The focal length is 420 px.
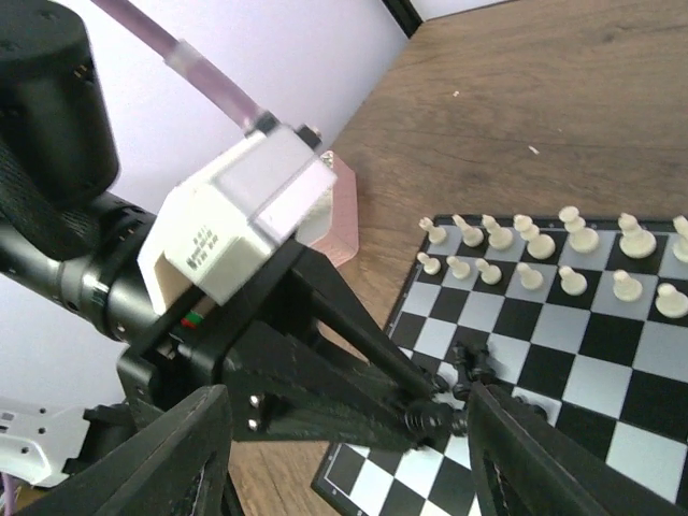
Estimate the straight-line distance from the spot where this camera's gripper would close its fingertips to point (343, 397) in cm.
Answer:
5.8

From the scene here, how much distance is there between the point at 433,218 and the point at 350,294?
27.6cm

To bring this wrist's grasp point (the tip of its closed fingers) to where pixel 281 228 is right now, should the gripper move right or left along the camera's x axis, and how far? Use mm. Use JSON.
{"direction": "left", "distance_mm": 18}

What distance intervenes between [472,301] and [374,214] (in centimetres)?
21.6

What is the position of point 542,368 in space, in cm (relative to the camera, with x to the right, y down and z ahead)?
(13.6, 7.5, 28.3)

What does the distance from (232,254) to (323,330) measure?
1.163 feet

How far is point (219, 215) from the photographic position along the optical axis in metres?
0.11

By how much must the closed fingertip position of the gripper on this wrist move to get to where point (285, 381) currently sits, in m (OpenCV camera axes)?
(-0.021, 0.008, 0.048)

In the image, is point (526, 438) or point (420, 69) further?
point (420, 69)

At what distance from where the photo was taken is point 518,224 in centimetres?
30.6

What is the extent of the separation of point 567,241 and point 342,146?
446 millimetres

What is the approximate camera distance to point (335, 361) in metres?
0.20

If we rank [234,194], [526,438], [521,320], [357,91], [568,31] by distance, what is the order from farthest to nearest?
[357,91]
[568,31]
[521,320]
[234,194]
[526,438]

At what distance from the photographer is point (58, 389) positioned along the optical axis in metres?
0.68

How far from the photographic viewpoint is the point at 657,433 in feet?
0.74

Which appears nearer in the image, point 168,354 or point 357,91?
point 168,354

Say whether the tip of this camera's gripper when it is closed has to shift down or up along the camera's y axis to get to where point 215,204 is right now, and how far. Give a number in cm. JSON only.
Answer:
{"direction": "up", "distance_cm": 4.8}

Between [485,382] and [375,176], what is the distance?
347 mm

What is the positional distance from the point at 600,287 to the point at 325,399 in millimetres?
230

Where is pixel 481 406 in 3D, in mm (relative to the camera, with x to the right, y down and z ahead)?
(30, 32, 89)

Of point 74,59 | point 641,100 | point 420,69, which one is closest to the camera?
point 74,59

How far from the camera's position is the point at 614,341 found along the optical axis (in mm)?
262

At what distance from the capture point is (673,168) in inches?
12.24

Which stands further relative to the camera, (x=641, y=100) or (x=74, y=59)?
(x=641, y=100)

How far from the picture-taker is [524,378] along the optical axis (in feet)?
0.94

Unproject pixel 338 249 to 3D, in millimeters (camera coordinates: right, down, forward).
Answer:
(-5, -10, 504)

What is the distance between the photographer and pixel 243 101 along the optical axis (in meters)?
0.12
